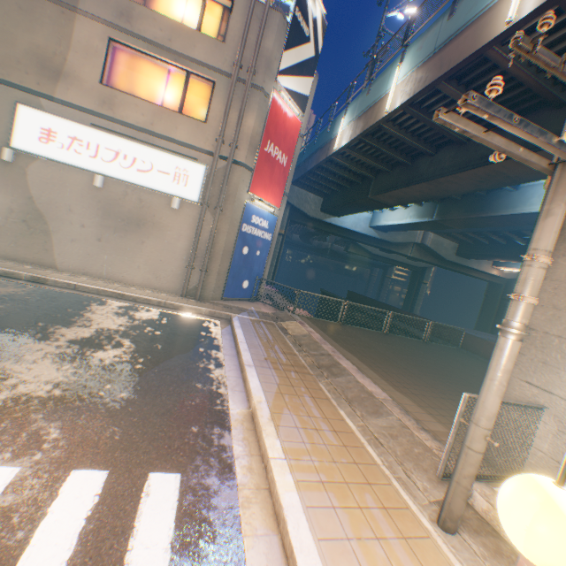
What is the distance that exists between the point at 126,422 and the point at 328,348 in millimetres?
5870

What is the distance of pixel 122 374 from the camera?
502 centimetres

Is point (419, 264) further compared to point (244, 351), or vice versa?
point (419, 264)

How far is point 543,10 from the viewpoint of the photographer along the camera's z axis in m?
6.32

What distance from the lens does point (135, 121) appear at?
10.3 metres

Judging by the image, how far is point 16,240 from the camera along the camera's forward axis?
10.0m

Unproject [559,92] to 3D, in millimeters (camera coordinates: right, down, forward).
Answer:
(8209, -5661, 8406)

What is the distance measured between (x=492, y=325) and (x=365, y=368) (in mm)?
37425

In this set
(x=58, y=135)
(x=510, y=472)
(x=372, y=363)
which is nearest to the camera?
(x=510, y=472)

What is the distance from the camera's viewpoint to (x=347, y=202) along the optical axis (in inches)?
852

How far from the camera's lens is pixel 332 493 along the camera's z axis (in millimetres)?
3293

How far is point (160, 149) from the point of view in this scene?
10922 mm

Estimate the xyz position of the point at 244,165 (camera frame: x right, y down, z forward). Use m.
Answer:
(-1.56, -4.76, 11.51)

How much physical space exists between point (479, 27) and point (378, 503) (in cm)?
1149

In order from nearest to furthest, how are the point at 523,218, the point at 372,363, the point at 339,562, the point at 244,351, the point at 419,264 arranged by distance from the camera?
the point at 339,562
the point at 244,351
the point at 372,363
the point at 523,218
the point at 419,264

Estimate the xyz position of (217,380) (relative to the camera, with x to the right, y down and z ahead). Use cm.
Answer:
(-133, 197, 569)

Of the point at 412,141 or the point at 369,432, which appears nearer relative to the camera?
the point at 369,432

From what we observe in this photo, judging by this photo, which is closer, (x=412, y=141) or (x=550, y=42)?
(x=550, y=42)

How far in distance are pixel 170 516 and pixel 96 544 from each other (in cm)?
61

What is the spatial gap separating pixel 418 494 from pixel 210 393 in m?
3.47

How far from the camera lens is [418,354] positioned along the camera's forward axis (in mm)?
11422

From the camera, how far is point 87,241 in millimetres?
10531

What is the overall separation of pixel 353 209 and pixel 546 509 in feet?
77.2
